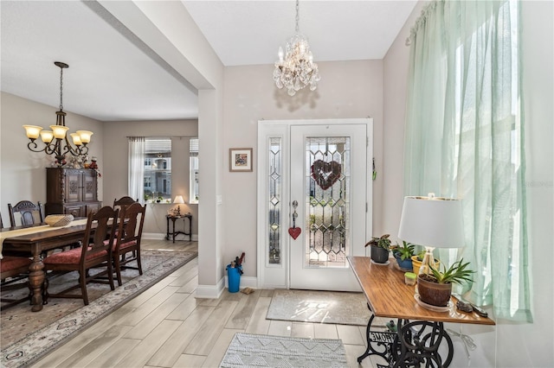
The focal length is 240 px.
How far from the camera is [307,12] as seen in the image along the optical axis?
221cm

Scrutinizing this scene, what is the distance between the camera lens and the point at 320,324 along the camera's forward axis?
2.38 m

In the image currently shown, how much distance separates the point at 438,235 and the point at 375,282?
61 centimetres

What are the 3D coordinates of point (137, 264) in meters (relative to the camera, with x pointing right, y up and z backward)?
(-2.36, -1.37, -4.07)

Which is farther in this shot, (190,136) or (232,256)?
(190,136)

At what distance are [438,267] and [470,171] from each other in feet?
1.96

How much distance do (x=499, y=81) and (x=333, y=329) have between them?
2.26m

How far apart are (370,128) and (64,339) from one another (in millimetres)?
3761

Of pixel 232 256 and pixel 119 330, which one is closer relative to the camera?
pixel 119 330

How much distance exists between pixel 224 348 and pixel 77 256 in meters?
2.13

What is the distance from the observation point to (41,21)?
2.32m

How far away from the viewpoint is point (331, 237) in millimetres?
3094

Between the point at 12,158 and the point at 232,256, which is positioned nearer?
the point at 232,256

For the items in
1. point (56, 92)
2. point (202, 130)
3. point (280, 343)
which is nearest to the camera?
point (280, 343)

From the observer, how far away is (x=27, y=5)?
83.4 inches

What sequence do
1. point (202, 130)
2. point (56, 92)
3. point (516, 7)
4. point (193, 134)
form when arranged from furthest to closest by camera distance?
point (193, 134)
point (56, 92)
point (202, 130)
point (516, 7)

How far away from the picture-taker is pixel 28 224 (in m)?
3.59

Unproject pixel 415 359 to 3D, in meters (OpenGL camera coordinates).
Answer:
(0.81, -1.02, -1.41)

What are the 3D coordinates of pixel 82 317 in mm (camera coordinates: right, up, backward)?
(-1991, -1370, -2475)

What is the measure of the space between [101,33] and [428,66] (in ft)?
10.1

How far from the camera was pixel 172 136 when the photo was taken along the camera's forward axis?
5.94 m

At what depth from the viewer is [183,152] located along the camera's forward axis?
19.4 ft

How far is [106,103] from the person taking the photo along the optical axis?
4711mm
